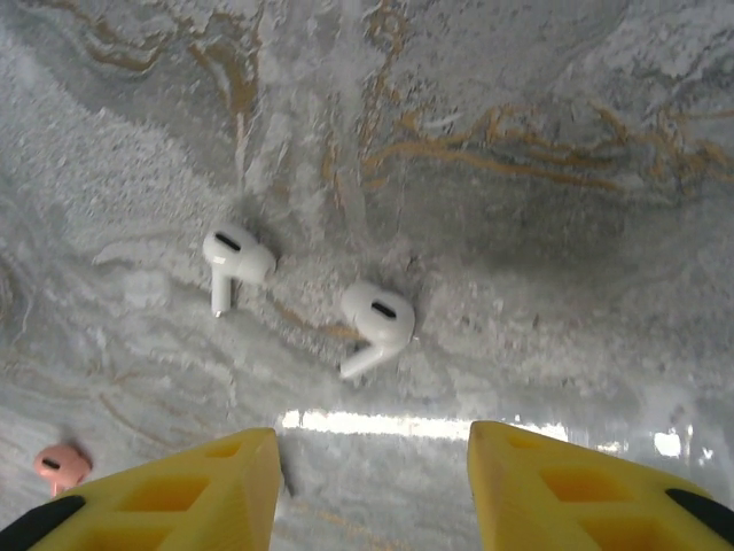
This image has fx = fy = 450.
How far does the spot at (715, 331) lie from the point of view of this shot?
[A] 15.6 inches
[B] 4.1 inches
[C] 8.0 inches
[B] 4.1 inches
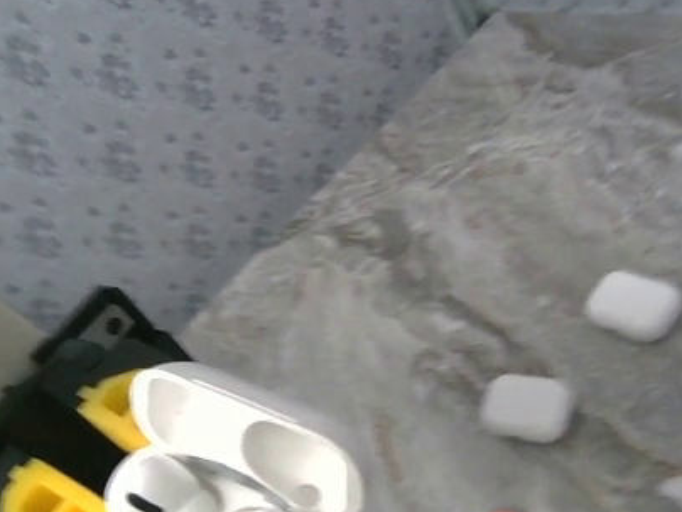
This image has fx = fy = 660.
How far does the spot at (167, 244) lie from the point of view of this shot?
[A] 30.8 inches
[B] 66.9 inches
[A] 30.8 inches
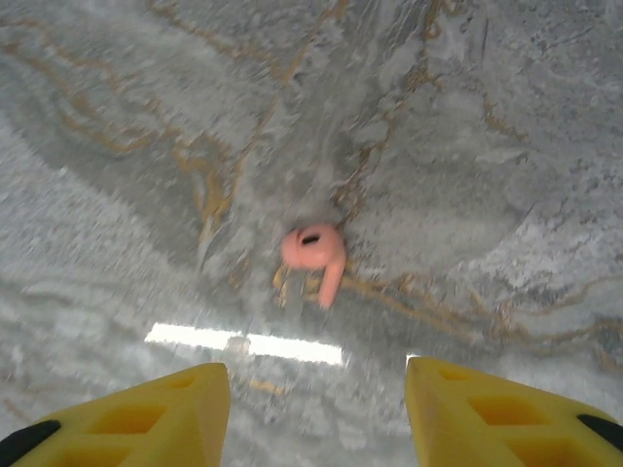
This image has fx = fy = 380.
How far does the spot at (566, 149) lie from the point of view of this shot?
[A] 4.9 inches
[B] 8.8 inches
[A] 4.9 inches
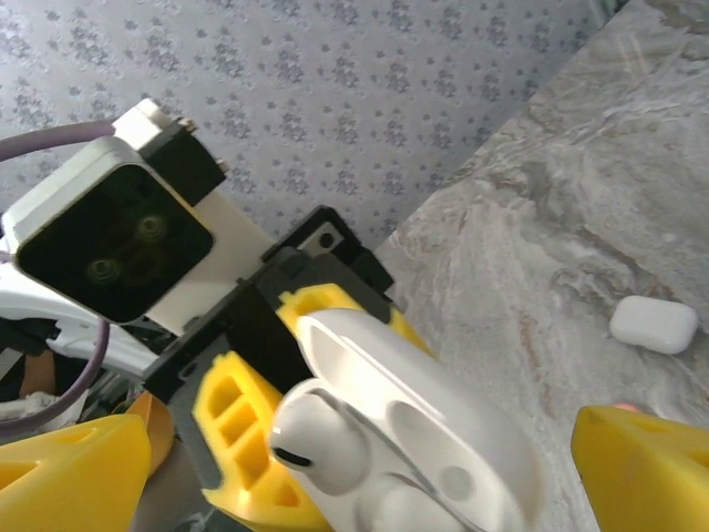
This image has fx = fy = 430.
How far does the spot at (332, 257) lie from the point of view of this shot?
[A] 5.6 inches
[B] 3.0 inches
[A] 5.6 inches
